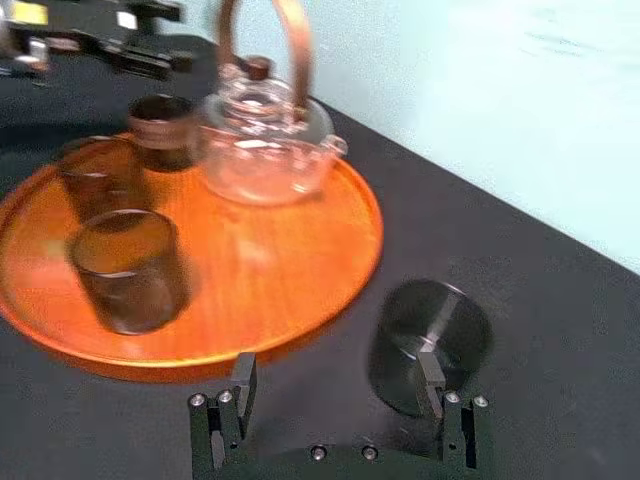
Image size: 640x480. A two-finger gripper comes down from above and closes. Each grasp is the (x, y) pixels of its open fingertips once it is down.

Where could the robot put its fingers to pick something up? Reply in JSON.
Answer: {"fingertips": [[62, 291], [196, 251]]}

